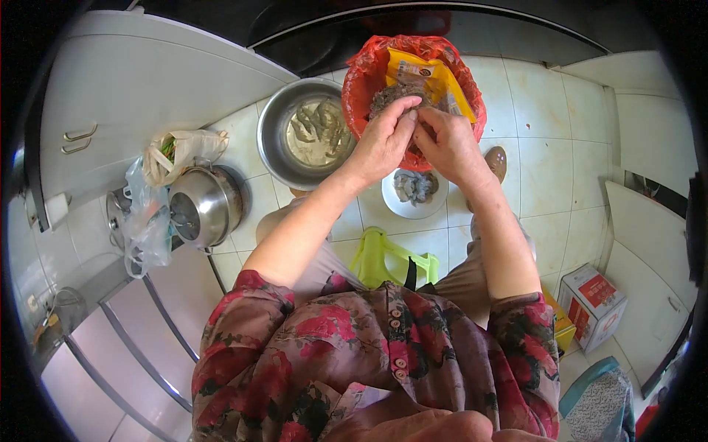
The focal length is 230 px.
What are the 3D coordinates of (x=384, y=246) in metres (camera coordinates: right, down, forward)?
(0.088, 0.053, 0.725)

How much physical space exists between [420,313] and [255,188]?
743mm

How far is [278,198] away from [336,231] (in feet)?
0.856

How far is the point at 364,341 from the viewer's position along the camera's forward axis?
0.838 feet

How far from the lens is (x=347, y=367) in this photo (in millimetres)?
222

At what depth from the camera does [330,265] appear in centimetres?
42.8

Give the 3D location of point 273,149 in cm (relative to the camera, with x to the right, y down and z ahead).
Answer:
(-27.6, -26.4, 68.1)

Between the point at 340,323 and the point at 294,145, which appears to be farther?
the point at 294,145

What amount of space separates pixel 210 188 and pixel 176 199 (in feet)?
0.476

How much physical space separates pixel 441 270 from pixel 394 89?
635 millimetres

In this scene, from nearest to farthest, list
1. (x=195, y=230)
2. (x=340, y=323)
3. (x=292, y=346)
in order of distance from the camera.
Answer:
1. (x=292, y=346)
2. (x=340, y=323)
3. (x=195, y=230)

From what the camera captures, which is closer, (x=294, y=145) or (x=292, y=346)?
(x=292, y=346)

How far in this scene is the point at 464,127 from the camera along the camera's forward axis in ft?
0.722

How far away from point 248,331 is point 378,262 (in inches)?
18.52

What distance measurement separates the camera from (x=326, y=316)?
267 millimetres

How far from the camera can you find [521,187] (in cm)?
65.2

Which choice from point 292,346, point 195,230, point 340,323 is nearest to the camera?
point 292,346

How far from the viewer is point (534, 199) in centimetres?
66.3

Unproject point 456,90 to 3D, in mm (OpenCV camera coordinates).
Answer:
(184, -259, 332)

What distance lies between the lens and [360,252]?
745 millimetres

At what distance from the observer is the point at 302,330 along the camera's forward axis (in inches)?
9.33

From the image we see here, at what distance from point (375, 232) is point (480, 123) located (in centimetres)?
50.0
